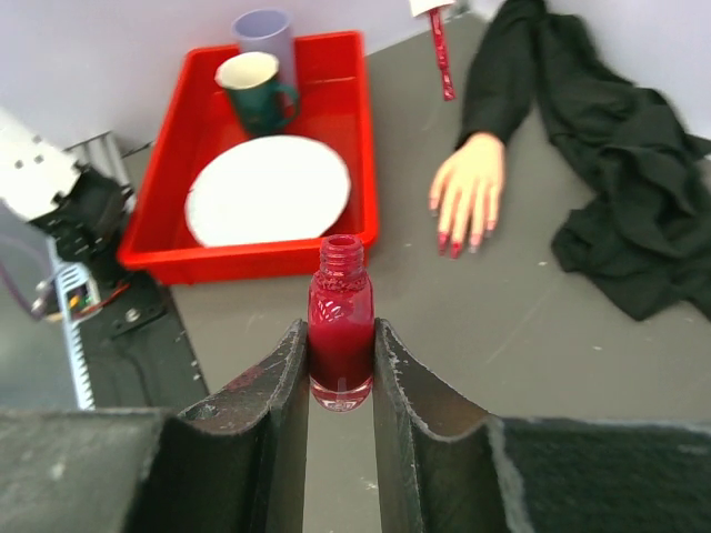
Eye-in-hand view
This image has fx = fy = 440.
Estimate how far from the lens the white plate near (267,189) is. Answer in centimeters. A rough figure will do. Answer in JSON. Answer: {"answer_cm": 60}
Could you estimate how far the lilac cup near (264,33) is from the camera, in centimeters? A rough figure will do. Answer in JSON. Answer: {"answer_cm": 67}
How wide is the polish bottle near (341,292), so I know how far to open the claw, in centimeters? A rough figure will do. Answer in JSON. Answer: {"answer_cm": 2}
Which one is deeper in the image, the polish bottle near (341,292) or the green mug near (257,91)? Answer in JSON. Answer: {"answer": "green mug"}
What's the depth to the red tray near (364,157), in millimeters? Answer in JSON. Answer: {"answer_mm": 532}
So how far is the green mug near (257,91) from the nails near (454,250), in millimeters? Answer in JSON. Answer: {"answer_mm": 345}
